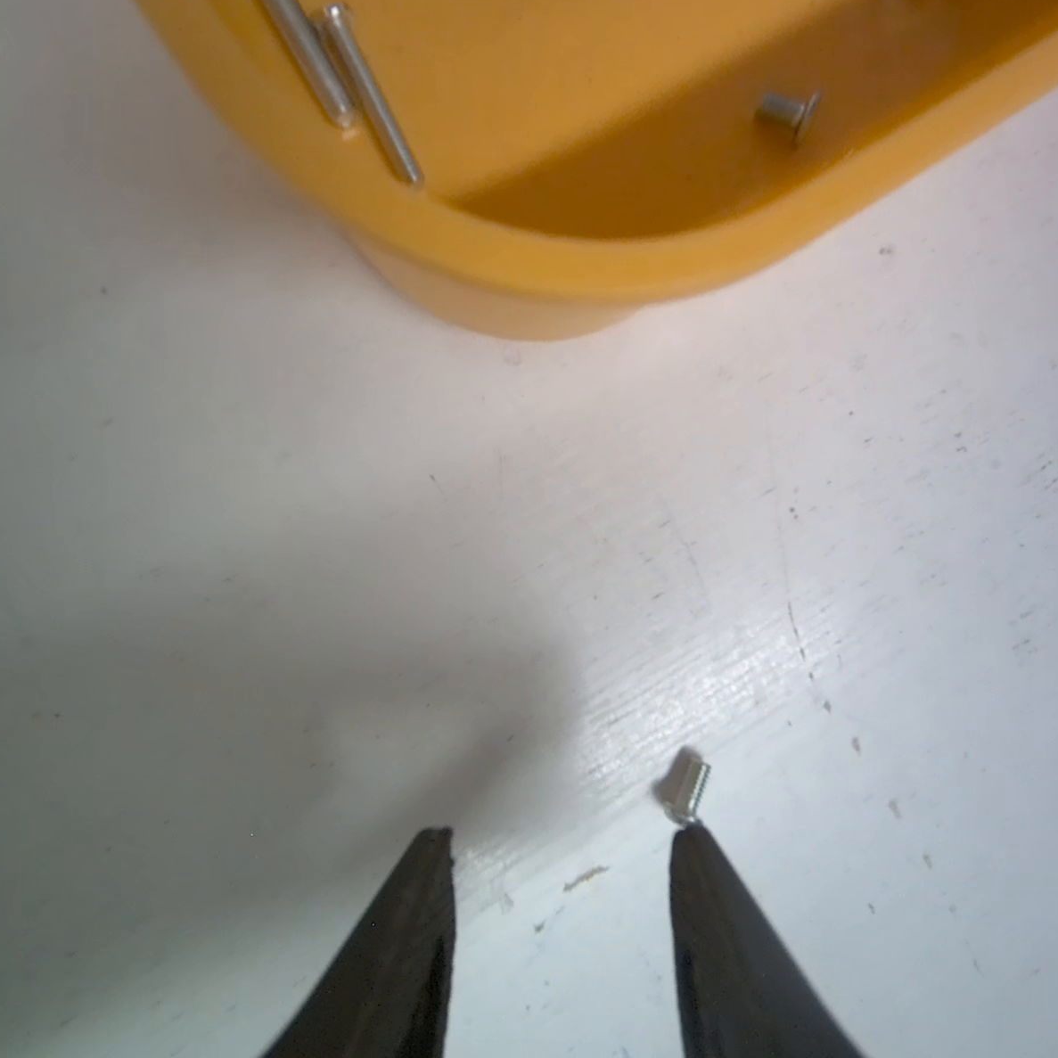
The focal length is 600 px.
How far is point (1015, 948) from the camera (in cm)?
15.4
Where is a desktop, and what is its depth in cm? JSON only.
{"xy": [94, 543], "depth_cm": 11.3}
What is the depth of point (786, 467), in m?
0.139
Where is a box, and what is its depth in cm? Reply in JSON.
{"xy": [554, 258], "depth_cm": 6.2}
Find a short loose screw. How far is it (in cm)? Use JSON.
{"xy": [686, 788], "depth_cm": 13.5}
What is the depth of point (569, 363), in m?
0.129
